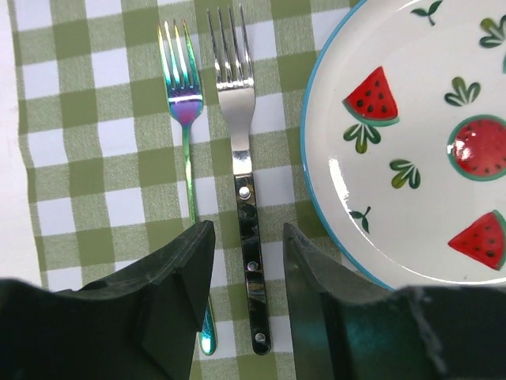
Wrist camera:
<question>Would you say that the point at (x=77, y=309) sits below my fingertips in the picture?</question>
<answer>yes</answer>
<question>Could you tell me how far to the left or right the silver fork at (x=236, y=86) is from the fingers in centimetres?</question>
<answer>1.0 cm left</answer>
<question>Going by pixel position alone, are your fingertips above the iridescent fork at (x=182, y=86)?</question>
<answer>no</answer>
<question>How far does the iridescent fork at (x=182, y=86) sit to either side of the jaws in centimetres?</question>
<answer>4.5 cm left</answer>
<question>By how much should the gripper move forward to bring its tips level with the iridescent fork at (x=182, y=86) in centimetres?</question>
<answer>9.9 cm</answer>
